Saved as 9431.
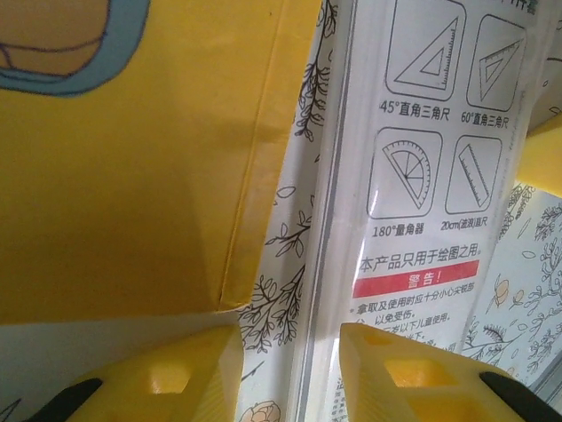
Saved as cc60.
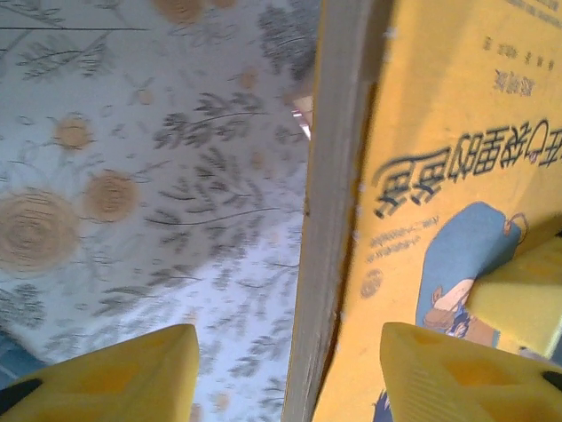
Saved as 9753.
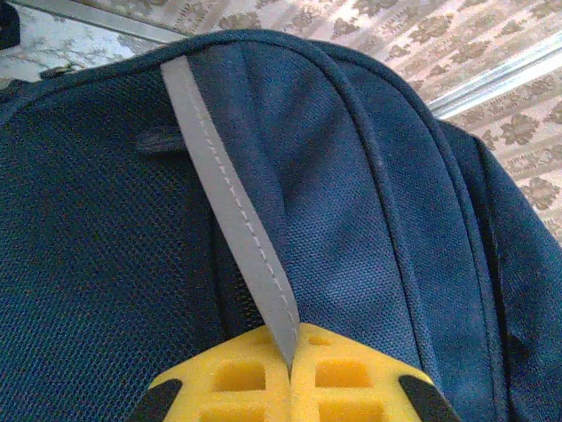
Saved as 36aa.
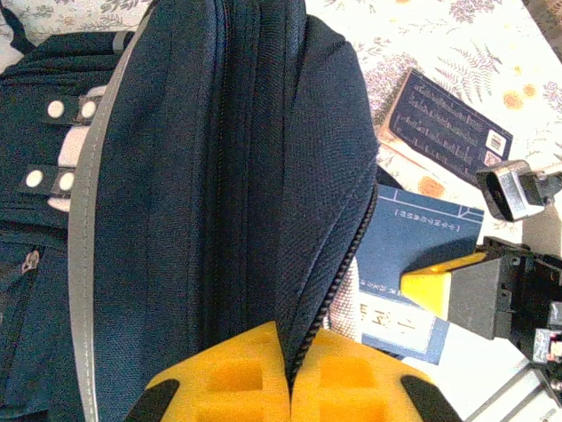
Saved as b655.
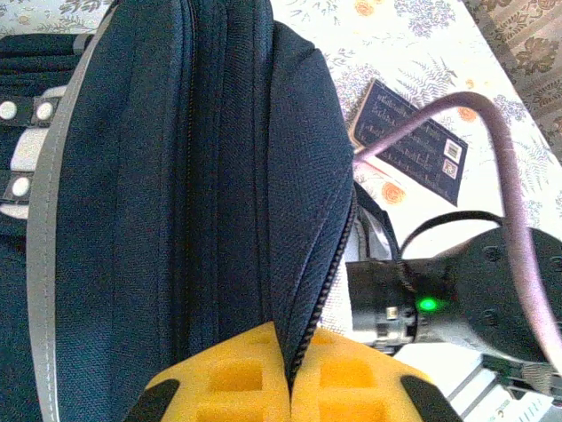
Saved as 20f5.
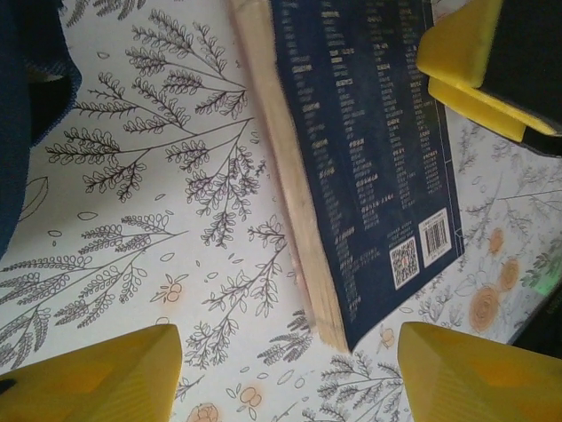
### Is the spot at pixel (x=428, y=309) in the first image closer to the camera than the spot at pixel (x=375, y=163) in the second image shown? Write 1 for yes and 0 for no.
0

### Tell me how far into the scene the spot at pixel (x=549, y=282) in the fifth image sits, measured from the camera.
around 14.3 centimetres

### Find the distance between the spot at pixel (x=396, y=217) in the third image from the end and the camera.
around 26.8 centimetres

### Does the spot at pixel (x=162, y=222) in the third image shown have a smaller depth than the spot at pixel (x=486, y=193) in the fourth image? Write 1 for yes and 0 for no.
1

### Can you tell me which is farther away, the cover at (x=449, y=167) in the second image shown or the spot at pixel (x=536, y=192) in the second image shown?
the spot at pixel (x=536, y=192) in the second image shown

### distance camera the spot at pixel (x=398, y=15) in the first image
around 8.1 centimetres

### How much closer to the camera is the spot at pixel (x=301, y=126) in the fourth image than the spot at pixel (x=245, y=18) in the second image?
17.6 centimetres

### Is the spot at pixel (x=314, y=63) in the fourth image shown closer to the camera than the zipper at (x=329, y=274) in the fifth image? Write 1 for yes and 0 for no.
0

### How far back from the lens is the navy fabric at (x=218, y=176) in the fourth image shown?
around 12.7 centimetres

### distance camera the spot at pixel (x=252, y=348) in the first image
around 9.6 centimetres

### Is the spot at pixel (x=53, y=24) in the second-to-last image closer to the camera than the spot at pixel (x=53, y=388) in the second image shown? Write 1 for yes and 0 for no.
0

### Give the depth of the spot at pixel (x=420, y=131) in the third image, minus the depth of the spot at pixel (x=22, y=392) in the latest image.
7.9 centimetres

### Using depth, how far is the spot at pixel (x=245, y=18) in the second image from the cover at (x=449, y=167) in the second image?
around 22.8 centimetres

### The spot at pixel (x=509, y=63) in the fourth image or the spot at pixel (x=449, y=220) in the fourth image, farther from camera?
the spot at pixel (x=509, y=63) in the fourth image

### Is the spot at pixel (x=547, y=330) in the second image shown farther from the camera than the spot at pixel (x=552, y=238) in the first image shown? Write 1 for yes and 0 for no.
0

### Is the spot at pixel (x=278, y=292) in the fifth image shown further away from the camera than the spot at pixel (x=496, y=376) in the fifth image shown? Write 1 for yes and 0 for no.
0

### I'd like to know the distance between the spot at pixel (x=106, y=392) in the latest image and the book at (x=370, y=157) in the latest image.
around 15.6 centimetres

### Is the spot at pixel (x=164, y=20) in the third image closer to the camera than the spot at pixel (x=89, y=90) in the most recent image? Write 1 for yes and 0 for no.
0

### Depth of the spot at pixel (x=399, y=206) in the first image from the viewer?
around 9.7 centimetres

